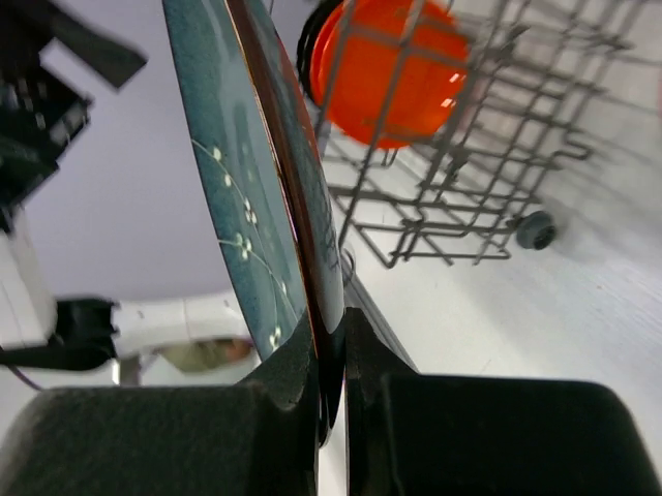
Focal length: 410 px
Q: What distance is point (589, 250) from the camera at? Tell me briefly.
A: The estimated depth of point (589, 250) from the camera is 330 millimeters.
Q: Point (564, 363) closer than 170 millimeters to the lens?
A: No
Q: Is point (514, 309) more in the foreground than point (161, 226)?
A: Yes
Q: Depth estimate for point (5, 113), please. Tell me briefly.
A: Relative to the camera, point (5, 113) sits at a depth of 288 millimeters.
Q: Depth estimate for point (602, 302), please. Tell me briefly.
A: From the viewpoint of this photo, point (602, 302) is 320 millimeters away.
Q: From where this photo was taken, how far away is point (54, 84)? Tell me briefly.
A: From the lens, point (54, 84) is about 315 millimeters away.
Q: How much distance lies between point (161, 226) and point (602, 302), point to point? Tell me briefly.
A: A string stretched from point (161, 226) to point (602, 302) would measure 752 millimeters.
